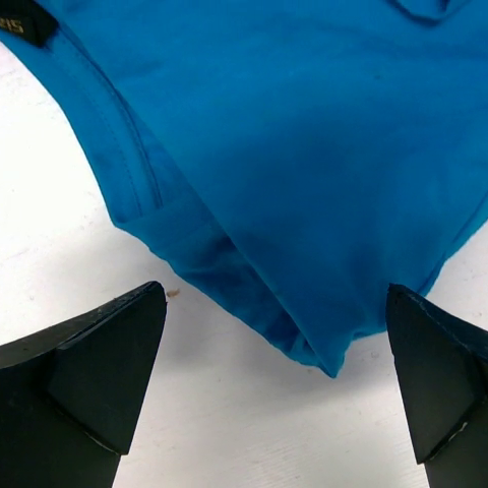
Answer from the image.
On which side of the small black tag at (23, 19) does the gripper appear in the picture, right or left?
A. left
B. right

B

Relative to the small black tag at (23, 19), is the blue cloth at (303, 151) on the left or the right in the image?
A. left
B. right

B

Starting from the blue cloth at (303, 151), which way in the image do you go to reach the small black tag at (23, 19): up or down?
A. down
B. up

B

